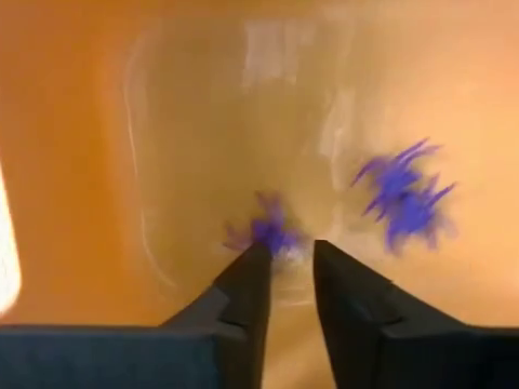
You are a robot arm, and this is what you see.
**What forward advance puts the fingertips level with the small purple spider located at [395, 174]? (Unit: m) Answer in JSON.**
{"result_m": 0.025}

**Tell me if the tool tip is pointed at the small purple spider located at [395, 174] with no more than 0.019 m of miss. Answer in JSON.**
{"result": false}

